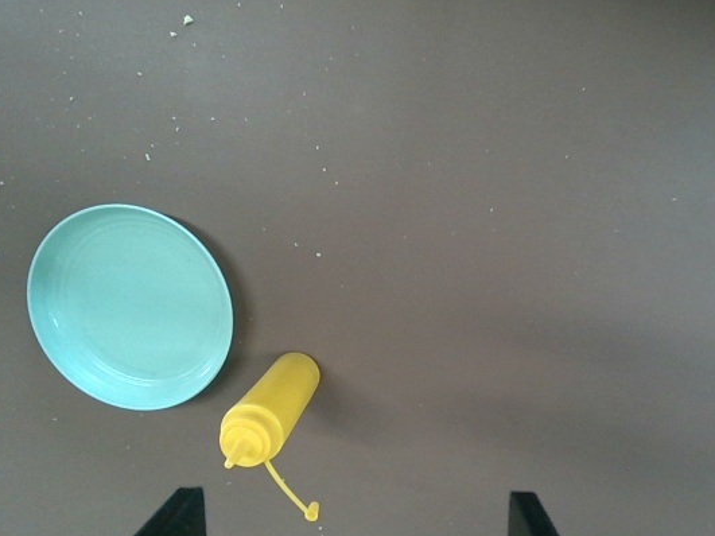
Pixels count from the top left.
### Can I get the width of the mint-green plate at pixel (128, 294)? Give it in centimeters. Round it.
20

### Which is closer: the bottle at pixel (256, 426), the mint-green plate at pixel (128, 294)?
bottle

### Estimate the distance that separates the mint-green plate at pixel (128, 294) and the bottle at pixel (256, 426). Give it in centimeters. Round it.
23

